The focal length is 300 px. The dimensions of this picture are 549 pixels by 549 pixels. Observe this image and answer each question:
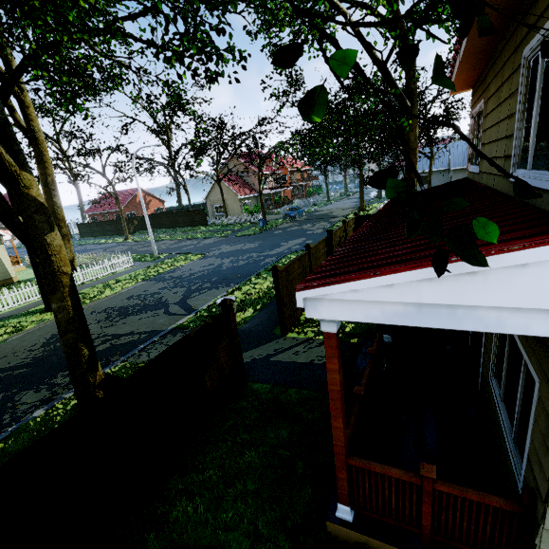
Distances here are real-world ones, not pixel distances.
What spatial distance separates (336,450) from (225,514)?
215 centimetres

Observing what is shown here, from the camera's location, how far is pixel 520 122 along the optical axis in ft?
11.9

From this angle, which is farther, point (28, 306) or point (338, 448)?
point (28, 306)

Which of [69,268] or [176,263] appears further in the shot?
[176,263]

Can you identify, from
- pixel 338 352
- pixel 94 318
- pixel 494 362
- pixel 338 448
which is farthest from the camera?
pixel 94 318

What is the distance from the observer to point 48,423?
23.2ft

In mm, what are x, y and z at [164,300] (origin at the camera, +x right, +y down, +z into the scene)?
(-5338, 1277, 14749)

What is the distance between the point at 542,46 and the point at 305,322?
9.04m

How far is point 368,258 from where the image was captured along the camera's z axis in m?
3.12

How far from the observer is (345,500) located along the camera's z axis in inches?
143

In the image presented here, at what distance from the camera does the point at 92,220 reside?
58.6 m

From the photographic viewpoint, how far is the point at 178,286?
1659 centimetres

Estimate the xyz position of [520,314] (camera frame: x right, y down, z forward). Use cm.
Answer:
(176, 29, 215)

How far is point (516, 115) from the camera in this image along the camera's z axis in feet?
12.1

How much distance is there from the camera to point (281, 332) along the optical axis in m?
9.40

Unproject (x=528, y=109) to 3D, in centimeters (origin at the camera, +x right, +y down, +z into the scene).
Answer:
(286, -185, 346)

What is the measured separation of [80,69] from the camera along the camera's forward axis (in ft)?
34.2

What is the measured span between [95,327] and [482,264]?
14.0 m

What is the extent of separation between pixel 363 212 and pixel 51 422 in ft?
111

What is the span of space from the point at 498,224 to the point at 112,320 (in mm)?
13924

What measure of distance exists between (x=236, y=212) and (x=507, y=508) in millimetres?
44199

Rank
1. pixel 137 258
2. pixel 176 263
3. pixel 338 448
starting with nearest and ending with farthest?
pixel 338 448, pixel 176 263, pixel 137 258

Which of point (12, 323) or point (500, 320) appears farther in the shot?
point (12, 323)
